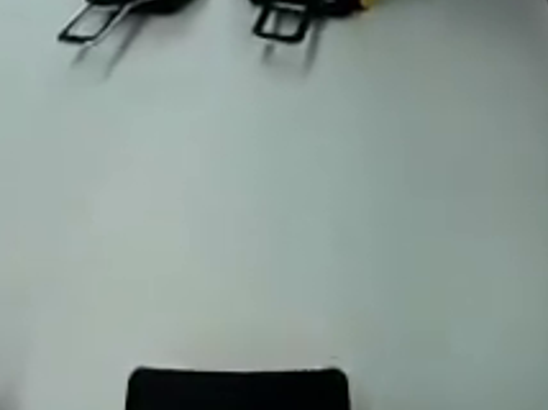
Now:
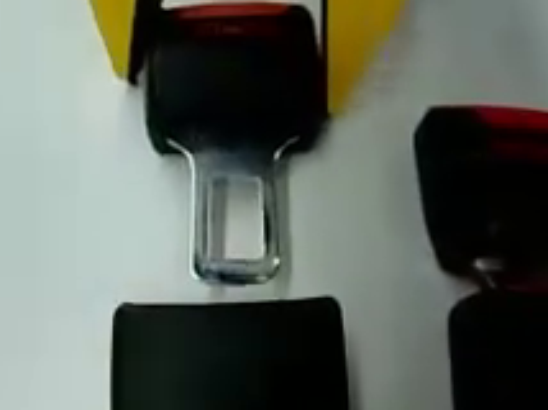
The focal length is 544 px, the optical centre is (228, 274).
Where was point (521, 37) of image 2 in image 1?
[344, 108]
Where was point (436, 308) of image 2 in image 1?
hidden
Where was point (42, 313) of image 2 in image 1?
out of view
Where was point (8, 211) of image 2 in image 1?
out of view
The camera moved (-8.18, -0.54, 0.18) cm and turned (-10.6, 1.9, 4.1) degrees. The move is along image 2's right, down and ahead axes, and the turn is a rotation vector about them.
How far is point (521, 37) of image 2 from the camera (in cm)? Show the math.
Same point in image 1: (344, 108)
Lens distortion: too large to triangulate
Estimated depth ~ 17.3 cm
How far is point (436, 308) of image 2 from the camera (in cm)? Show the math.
Same point in image 1: hidden, so can't triangulate
Estimated depth ~ 14.2 cm
